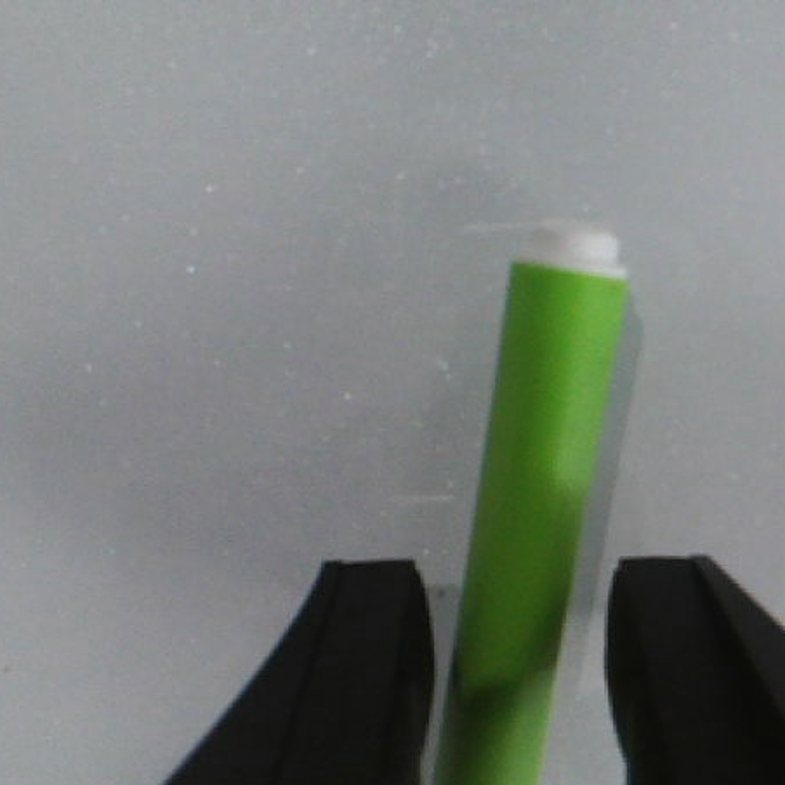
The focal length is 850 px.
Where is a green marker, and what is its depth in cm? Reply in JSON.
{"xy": [565, 304], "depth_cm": 9.9}
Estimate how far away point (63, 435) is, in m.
0.130
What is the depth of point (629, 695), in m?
0.095
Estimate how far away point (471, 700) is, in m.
0.111
